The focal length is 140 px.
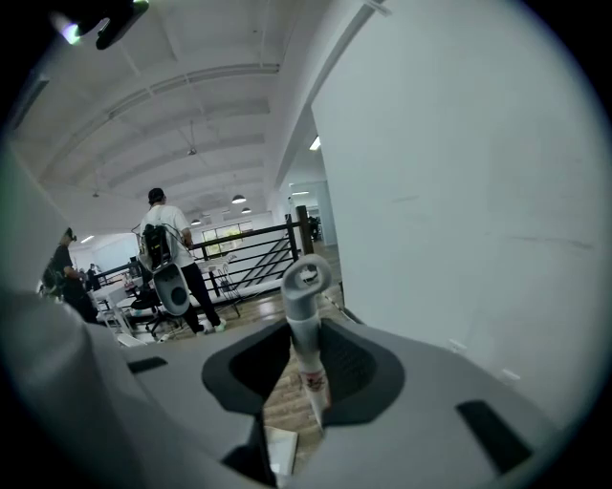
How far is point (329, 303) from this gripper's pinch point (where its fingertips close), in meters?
1.676

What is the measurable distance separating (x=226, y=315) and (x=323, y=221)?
392.5cm

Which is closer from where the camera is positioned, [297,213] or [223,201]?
[297,213]

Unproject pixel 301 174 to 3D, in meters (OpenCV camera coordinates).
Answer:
(-0.226, -2.346, 4.260)

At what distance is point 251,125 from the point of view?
2.567 metres

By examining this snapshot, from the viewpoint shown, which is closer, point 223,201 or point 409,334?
point 409,334

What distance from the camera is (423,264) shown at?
21.64 inches

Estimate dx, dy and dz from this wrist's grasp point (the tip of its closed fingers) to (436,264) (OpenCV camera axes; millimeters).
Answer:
(538, 12, 379)

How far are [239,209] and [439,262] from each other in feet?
18.944

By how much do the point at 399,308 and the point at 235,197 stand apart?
496.5 centimetres

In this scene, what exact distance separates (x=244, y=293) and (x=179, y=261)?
120.0 centimetres

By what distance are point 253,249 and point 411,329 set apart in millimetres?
2275

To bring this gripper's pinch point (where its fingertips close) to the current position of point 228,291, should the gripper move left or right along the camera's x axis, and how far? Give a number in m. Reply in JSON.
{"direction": "left", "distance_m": 1.324}

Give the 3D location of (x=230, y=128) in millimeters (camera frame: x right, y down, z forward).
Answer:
(-1722, -2660, 2422)

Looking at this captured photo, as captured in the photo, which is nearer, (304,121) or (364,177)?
(364,177)

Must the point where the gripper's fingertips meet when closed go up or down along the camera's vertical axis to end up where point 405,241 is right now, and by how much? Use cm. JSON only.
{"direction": "up", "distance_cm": 8.8}

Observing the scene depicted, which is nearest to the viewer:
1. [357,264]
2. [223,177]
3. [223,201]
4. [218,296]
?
[357,264]

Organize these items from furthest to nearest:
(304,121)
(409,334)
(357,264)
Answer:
(304,121) > (357,264) > (409,334)

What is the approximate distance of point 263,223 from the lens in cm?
540.0

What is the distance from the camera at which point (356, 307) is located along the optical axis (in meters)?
1.186

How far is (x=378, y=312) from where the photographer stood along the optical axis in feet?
3.007

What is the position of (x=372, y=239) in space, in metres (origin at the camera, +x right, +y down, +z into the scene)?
(0.391, -0.057, 0.844)

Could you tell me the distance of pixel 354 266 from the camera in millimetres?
1099

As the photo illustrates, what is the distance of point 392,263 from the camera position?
28.66 inches

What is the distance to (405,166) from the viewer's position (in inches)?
20.05

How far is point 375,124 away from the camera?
0.563m

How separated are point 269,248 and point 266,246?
68mm
